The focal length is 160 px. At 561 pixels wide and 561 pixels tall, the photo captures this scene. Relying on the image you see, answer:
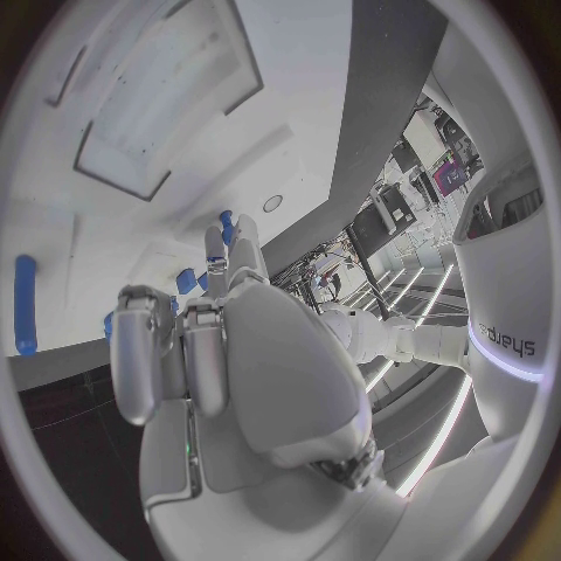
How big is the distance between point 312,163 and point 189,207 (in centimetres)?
11.7

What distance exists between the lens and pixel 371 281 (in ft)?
1.843

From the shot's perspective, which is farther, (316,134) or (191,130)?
(316,134)

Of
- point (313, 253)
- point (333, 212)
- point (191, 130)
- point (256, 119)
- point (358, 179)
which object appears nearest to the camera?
point (191, 130)

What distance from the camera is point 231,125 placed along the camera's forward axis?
0.224 feet

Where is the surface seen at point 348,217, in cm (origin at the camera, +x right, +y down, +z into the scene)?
(23.8, -16.1, 46.6)

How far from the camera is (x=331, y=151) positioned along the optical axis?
0.451 feet

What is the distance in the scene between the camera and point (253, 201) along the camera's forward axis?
0.139 m

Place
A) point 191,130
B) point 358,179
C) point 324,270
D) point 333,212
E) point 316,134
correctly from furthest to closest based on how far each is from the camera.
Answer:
point 324,270 → point 333,212 → point 358,179 → point 316,134 → point 191,130

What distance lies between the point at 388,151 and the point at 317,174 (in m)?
0.164

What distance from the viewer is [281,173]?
0.127m

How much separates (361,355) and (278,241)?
27.2cm

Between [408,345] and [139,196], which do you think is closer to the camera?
[139,196]

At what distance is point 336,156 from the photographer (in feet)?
0.492

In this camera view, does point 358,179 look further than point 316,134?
Yes

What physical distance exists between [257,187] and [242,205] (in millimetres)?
19

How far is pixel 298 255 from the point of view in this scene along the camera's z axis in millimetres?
554

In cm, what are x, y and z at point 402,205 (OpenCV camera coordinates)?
(109.3, -51.6, 103.8)

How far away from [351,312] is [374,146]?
273 millimetres

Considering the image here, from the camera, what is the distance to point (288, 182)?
0.145 meters

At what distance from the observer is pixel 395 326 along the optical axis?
1.243 feet

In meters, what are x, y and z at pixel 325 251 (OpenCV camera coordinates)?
(0.214, -0.096, 0.651)
